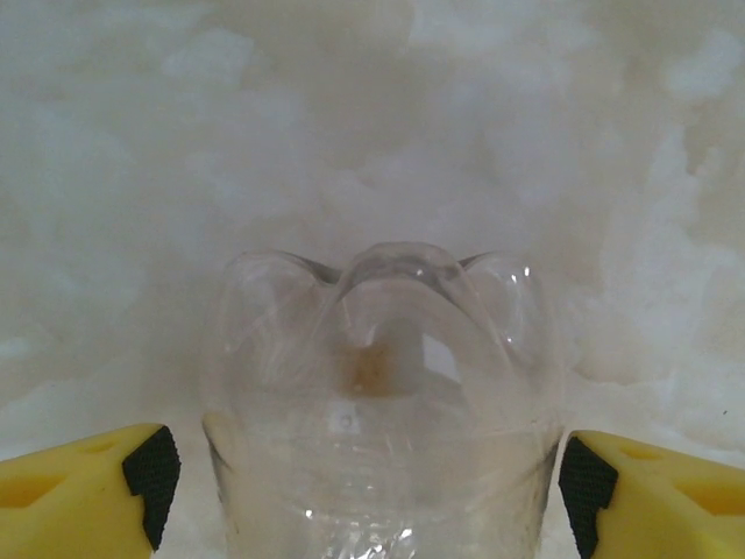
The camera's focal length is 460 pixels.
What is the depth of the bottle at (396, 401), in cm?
11.8
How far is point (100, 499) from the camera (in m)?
0.07
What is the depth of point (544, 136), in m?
0.12
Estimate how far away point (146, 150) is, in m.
0.11
